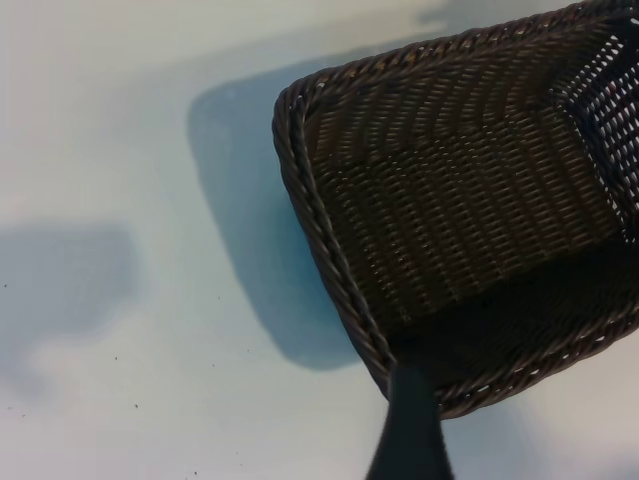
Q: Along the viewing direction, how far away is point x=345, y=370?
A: 351 mm
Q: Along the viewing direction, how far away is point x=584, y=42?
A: 384 mm
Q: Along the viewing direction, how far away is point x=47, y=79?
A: 344 mm
